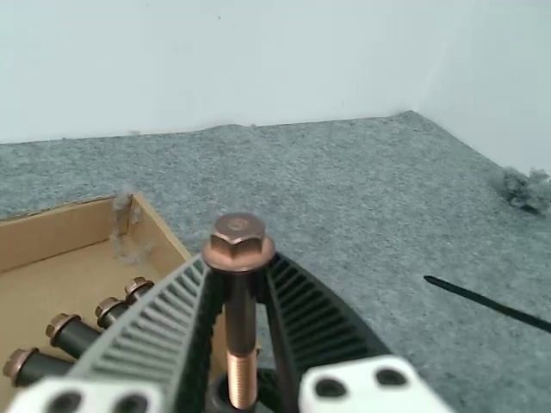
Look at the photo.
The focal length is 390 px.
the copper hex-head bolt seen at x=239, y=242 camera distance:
0.11 m
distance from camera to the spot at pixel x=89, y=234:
0.31 m
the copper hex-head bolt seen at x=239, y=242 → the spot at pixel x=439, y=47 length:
0.76 m
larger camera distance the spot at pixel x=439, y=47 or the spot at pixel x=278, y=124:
The spot at pixel x=439, y=47
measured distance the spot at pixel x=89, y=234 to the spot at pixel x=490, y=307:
0.38 m
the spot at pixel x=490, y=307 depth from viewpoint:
0.39 m
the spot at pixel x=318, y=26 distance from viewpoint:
0.55 m
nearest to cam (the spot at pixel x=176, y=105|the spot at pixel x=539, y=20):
The spot at pixel x=176, y=105
